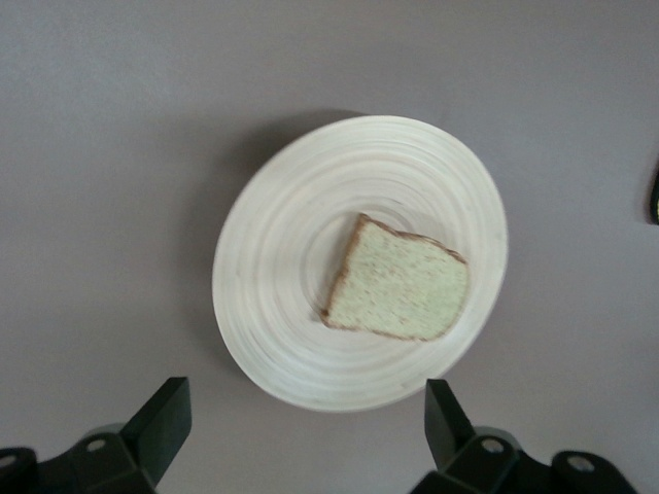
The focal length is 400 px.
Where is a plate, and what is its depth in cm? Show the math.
Location: (279, 277)
Opposite edges: (230, 352), (489, 175)
Size in the image = sqrt((489 - 230)^2 + (352 - 175)^2) = 314 px
Real size: about 30.1 cm
Distance from the camera = focal length * real size / size in the image = 400 * 30.1 / 314 = 38.3 cm
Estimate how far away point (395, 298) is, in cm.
41.5
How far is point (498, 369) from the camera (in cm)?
55.2
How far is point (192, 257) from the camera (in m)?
0.368
